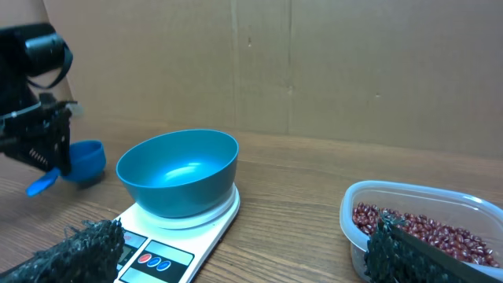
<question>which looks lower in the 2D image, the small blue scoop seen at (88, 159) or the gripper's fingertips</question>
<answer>The gripper's fingertips.</answer>
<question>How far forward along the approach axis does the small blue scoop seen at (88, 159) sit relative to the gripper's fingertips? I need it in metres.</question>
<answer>0.32 m.</answer>
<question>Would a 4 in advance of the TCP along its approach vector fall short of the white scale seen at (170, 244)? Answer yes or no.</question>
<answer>Yes.</answer>
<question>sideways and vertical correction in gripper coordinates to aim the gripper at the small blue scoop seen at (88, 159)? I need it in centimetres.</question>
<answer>Left by 28 cm / down by 14 cm.</answer>
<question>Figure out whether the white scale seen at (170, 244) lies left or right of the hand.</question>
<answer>Left.</answer>
